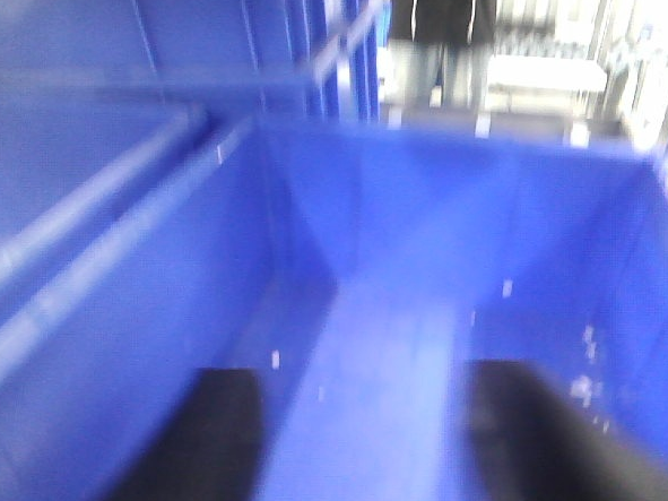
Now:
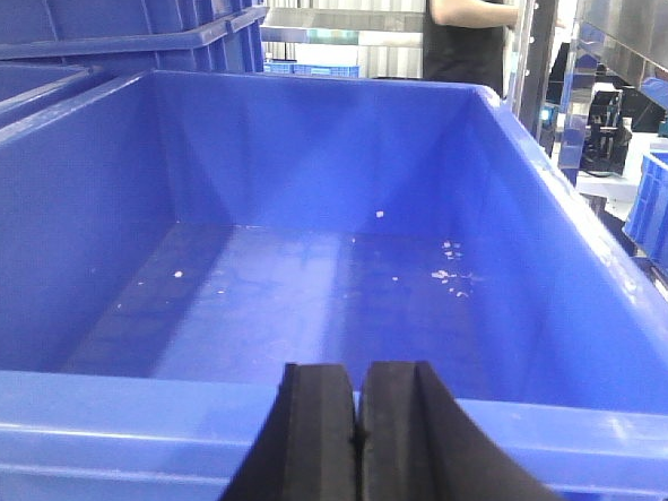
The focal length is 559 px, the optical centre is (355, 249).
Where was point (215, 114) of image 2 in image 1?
[324, 169]
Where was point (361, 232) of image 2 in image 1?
[483, 304]
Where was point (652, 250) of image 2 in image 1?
out of view
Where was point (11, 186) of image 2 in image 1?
[95, 333]
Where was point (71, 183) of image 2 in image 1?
[164, 293]
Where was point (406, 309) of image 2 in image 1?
hidden
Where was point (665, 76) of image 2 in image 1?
out of view
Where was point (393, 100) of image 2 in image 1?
[541, 165]
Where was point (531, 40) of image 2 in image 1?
out of view
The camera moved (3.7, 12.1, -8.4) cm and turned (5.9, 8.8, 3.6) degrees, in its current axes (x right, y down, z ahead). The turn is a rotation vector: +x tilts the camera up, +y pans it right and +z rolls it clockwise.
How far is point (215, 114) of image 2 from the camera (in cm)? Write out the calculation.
In image 1: (324, 169)
Lens distortion: small
With the camera's turn undone = (324, 169) rotated by (-5.9, -8.8, -3.6) degrees = (234, 231)
Disparity in y = 231 − 114 = 117 px
Pixels from centre = 231 − 249 = -18 px
Depth = (focal length × move down − pixels from centre × move ahead) ÷ disparity = (559 × 12.1 − (-18) × (-8.4)) ÷ 117 = (6763.9 − 151.2) ÷ 117 = 6612.7 ÷ 117 = 56.5 cm
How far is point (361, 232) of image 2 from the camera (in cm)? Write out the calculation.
In image 1: (483, 304)
Lens distortion: small
With the camera's turn undone = (483, 304) rotated by (-5.9, -8.8, -3.6) degrees = (401, 356)
Disparity in y = 356 − 232 = 124 px
Pixels from centre = 356 − 249 = 107 px
Depth = (focal length × move down − pixels from centre × move ahead) ÷ disparity = (559 × 12.1 − 107 × (-8.4)) ÷ 124 = (6763.9 − (-898.8)) ÷ 124 = 7662.7 ÷ 124 = 61.8 cm
